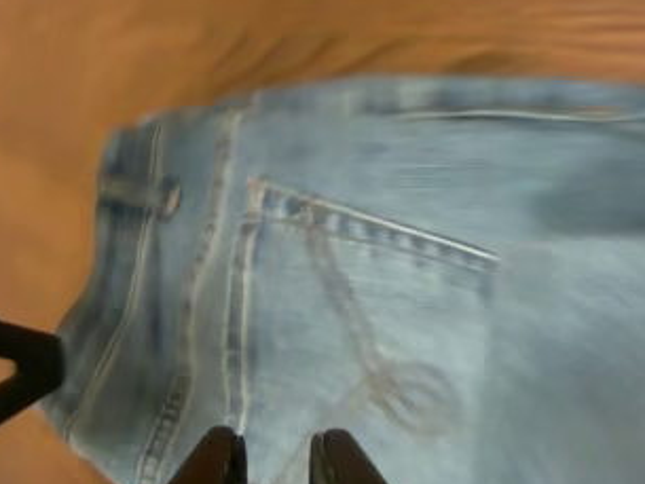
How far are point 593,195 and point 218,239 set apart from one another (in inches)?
5.94

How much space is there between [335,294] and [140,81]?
0.694ft

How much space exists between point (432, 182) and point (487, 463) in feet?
0.315

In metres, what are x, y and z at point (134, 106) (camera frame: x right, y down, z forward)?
(-0.114, -0.082, 0.405)

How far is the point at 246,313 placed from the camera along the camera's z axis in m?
0.286

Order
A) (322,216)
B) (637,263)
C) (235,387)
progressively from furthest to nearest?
(235,387), (322,216), (637,263)

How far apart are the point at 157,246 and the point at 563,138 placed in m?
0.187

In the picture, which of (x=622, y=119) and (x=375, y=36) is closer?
(x=622, y=119)

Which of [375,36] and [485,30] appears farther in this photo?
[375,36]

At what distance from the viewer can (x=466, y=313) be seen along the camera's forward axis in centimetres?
24.1

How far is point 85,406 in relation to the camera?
1.067 feet

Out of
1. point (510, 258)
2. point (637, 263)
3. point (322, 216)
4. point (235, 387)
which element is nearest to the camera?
point (637, 263)

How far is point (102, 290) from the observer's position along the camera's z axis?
33.7 cm

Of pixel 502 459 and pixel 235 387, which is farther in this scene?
pixel 235 387

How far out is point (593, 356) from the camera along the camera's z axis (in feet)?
0.692

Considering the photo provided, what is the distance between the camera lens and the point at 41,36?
0.508 meters

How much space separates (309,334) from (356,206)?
5.7 cm

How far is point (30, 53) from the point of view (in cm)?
52.0

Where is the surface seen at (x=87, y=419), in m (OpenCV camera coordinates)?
(-0.112, 0.084, 0.323)

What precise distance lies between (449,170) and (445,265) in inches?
1.31

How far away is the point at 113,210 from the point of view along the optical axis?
1.079 ft

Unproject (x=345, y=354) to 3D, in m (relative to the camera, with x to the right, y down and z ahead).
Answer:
(0.009, 0.043, 0.270)

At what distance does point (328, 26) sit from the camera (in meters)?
0.293
